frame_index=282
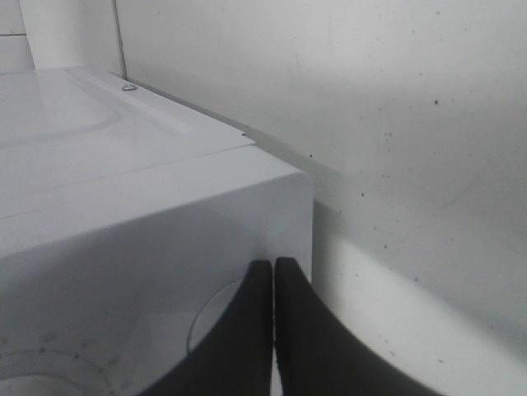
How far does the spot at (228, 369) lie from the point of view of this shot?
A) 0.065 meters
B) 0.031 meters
A
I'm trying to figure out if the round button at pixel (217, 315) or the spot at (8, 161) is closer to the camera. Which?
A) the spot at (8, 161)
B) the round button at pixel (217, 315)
B
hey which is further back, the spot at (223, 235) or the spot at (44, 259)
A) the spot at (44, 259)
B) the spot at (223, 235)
B
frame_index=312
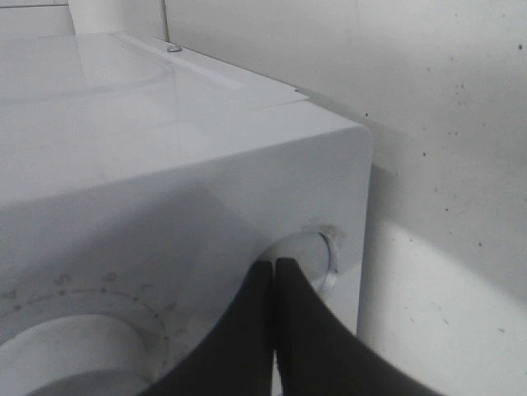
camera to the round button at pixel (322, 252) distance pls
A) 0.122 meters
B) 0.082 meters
A
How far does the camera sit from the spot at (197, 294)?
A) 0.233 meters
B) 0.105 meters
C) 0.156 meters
B
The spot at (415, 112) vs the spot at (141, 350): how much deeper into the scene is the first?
0.030 meters.
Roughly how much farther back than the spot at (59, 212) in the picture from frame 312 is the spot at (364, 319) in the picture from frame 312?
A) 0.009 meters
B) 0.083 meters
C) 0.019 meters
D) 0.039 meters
B
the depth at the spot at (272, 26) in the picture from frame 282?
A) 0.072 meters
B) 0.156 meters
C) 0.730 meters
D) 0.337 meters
B
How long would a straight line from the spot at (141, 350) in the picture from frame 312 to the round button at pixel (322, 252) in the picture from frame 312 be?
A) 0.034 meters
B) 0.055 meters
B
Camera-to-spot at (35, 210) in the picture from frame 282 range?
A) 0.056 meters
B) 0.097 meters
B
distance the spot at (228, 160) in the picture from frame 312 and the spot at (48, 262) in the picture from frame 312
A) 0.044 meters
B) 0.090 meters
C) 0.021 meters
A
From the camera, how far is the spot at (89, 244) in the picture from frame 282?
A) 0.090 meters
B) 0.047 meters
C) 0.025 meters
A
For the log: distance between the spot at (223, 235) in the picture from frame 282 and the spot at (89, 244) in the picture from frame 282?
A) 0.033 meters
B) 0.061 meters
A
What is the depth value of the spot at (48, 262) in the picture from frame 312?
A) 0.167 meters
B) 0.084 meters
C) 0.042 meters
B
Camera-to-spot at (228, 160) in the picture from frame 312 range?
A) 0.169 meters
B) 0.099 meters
B
